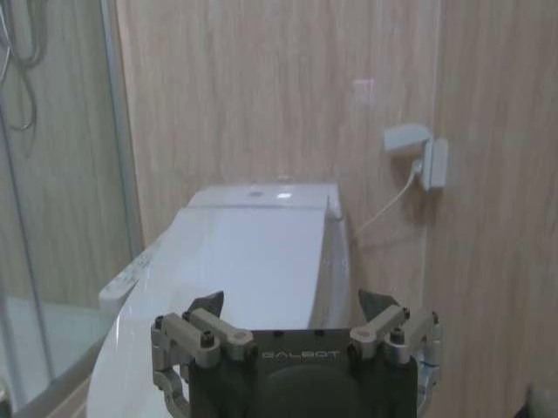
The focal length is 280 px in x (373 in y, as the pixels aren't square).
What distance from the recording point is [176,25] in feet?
3.124

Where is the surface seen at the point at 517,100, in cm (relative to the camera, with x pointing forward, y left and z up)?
(41.4, -35.0, 12.8)

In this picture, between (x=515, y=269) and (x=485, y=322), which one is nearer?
(x=515, y=269)

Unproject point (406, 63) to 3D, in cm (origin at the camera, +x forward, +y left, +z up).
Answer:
(78.6, -35.1, 32.1)

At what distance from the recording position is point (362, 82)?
82.7 cm

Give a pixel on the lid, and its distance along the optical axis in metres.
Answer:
(245,262), 0.585 metres

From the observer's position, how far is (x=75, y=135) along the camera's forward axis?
0.900 metres

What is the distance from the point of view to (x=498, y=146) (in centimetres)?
46.2

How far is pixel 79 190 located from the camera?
36.30 inches

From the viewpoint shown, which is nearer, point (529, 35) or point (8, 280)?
point (529, 35)

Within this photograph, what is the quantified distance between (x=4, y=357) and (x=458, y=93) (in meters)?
1.240

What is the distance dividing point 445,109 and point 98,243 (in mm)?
1155

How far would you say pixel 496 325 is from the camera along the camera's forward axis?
0.446m

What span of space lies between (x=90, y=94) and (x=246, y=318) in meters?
0.875

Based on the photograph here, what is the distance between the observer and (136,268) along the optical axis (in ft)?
2.175

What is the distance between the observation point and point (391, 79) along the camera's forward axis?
2.636 ft

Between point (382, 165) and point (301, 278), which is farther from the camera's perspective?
point (382, 165)

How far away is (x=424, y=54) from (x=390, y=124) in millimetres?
164
